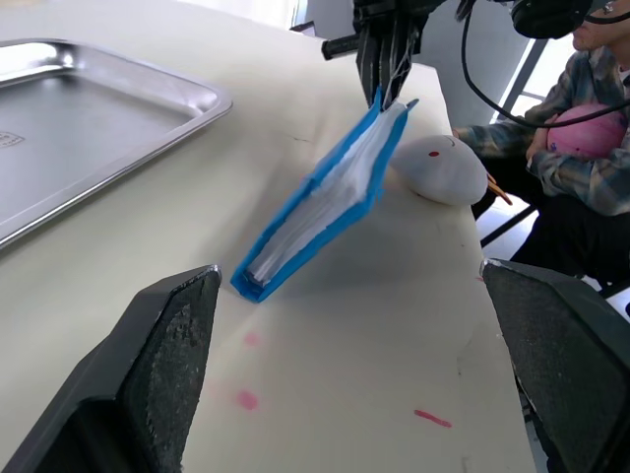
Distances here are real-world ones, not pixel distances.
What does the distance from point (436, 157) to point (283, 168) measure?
0.12 meters

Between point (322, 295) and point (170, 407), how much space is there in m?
0.14

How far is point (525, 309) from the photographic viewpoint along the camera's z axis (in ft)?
0.27

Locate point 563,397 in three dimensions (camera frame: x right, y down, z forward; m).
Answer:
(0.046, 0.030, 0.071)

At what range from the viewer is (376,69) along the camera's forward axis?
0.854 feet

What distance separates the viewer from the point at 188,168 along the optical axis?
0.28 metres

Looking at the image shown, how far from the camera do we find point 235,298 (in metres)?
0.20

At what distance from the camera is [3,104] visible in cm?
31.8

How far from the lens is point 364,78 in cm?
26.1

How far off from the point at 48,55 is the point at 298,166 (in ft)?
0.90

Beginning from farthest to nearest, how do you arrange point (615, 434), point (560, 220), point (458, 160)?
point (560, 220) > point (458, 160) > point (615, 434)

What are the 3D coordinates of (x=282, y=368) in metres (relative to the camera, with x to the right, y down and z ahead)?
(-0.015, 0.059, 0.173)

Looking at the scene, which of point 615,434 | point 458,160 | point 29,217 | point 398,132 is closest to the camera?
point 615,434

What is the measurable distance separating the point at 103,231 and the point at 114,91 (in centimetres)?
21.9

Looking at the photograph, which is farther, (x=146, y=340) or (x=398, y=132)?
(x=398, y=132)

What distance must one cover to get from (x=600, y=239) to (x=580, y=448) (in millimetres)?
976

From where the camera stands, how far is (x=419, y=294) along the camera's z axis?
224 mm

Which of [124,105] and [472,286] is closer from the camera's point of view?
[472,286]

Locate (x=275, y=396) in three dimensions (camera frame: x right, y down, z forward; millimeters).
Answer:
(-17, 67, 162)

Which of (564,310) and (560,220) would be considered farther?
(560,220)

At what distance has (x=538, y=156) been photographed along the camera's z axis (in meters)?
0.94

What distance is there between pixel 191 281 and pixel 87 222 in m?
0.17

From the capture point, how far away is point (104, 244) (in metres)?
0.21
